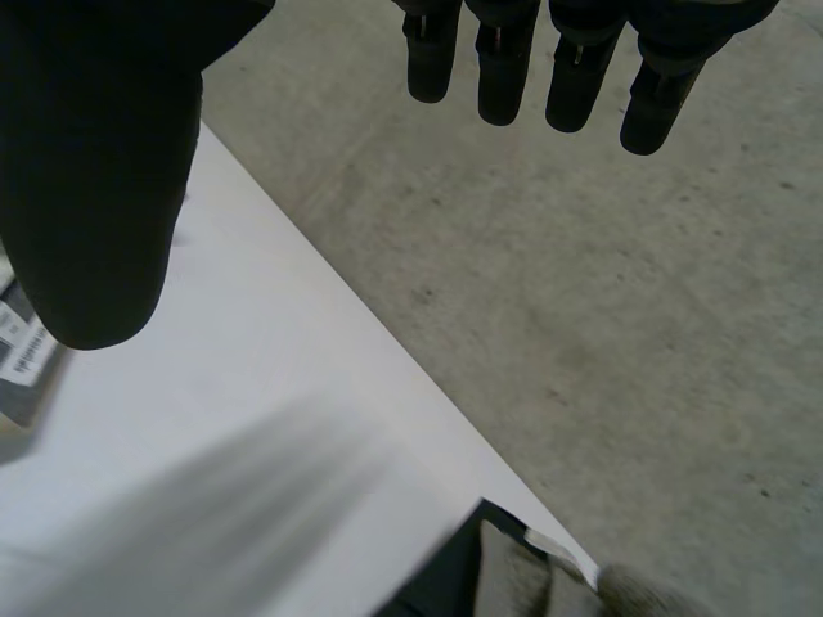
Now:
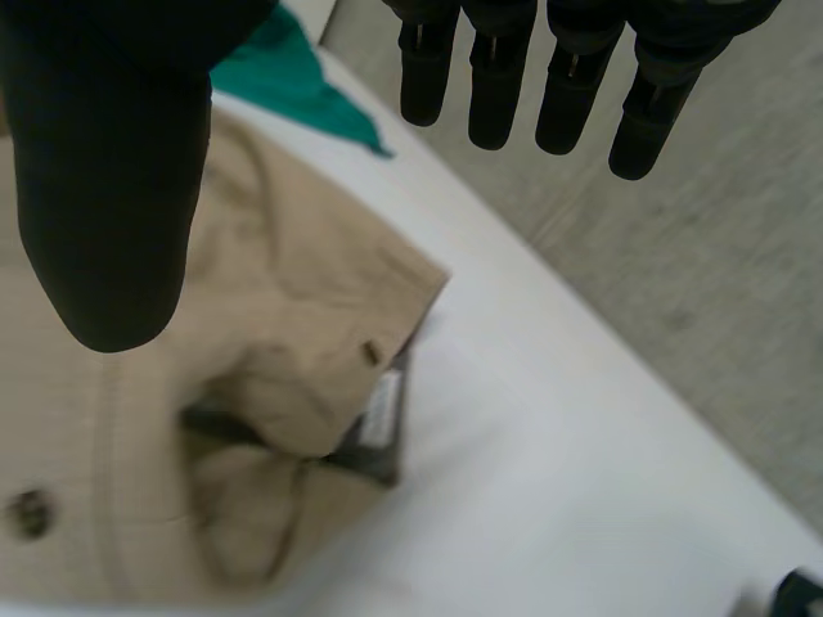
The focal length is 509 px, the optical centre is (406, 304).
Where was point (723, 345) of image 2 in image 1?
[459, 318]
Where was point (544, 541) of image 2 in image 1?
[240, 494]
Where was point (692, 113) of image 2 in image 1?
[438, 104]
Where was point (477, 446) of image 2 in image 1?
[177, 400]
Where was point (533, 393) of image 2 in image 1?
[263, 354]
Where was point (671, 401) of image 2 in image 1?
[415, 371]
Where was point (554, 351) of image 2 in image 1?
[299, 318]
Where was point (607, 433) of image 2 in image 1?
[341, 395]
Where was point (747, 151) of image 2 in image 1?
[480, 143]
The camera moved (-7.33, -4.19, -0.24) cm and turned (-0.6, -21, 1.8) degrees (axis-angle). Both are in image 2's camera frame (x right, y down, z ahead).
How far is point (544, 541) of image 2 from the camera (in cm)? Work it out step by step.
Same point in image 1: (240, 494)
Lens distortion: small
Without the rotation = (240, 494) rotated by (0.6, 21, -1.8) degrees = (438, 481)
Shift in x = 438 - 544 = -106 px
Pixels from centre = 438 - 406 = 32 px
Depth = (focal length * move right - pixels from centre * move ahead) / shift = (509 * (-7.33) - 32 * (-0.24)) / (-106) = (-3730.97 - (-7.68)) / (-106) = -3723.29 / (-106) = 35.1 cm
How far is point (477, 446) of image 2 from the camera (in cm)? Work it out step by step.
Same point in image 1: (177, 400)
Lens distortion: small
Without the rotation = (177, 400) rotated by (0.6, 21, -1.8) degrees = (380, 390)
Shift in x = 380 - 477 = -97 px
Pixels from centre = 380 - 406 = -26 px
Depth = (focal length * move right - pixels from centre * move ahead) / shift = (509 * (-7.33) - (-26) * (-0.24)) / (-97) = (-3730.97 - 6.24) / (-97) = -3737.21 / (-97) = 38.5 cm
